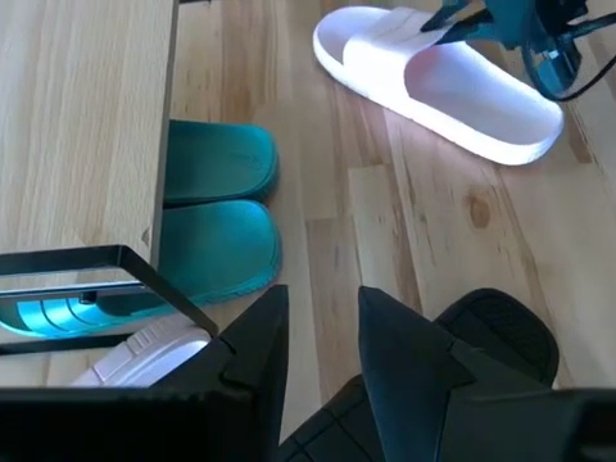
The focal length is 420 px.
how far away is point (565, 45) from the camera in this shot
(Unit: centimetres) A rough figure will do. 35 cm
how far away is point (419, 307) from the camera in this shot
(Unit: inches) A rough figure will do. 13 in
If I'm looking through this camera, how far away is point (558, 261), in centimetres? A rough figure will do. 35 cm
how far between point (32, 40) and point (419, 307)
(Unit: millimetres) 350 mm
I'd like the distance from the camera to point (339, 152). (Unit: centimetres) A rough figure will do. 40 cm
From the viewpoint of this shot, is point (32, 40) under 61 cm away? yes
